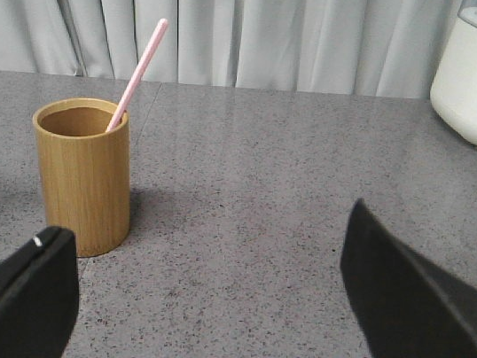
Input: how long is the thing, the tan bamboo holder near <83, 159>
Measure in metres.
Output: approximately 0.151 m
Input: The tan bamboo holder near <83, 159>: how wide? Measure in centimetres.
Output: approximately 7.7 cm
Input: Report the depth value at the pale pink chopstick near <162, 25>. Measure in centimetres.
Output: approximately 37.4 cm
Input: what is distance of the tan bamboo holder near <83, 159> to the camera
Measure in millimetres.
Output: approximately 367 mm
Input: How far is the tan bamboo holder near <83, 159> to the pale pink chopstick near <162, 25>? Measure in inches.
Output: approximately 5.2 in
